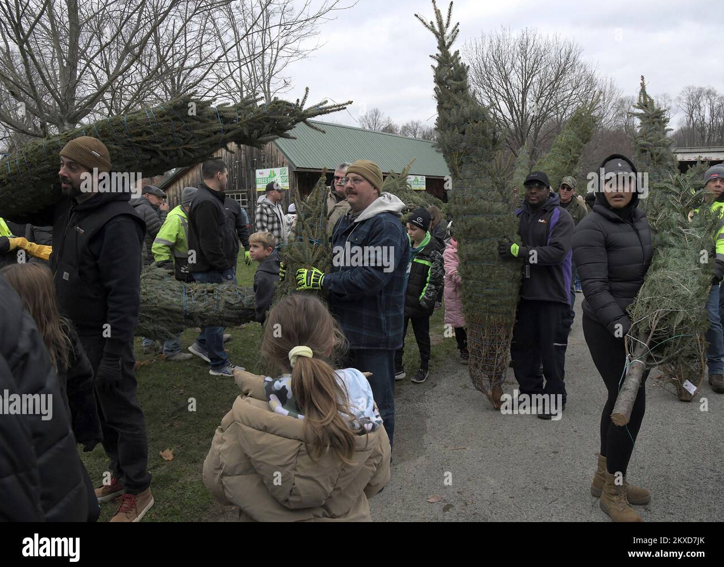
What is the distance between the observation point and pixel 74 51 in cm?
621

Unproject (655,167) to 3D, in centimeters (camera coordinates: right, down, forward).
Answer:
(299, -118, 527)

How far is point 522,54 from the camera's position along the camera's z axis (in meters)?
25.3

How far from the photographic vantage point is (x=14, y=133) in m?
10.4

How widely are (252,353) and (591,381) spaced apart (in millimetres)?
4082

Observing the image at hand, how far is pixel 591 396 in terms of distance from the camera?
5274mm

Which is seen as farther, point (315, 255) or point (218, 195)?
point (218, 195)

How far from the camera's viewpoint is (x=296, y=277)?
135 inches

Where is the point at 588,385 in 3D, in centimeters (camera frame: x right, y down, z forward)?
(246, 111, 563)

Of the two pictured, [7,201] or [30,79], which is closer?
[7,201]

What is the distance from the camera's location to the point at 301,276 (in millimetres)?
3318

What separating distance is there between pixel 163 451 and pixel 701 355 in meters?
3.86

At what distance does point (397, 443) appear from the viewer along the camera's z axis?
4.38 metres

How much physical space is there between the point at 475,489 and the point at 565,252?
7.19 ft

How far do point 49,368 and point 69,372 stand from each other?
162 centimetres

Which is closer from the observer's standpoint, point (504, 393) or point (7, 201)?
point (7, 201)

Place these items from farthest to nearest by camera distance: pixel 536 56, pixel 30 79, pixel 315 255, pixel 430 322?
pixel 536 56, pixel 430 322, pixel 30 79, pixel 315 255

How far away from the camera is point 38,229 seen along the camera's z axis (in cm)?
562

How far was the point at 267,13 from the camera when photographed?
8452mm

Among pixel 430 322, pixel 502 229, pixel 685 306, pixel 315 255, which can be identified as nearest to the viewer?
pixel 685 306

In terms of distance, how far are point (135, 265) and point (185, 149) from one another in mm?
1208

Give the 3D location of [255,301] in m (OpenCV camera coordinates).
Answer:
(-0.90, 0.15, 4.35)

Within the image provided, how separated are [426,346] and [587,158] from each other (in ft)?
102
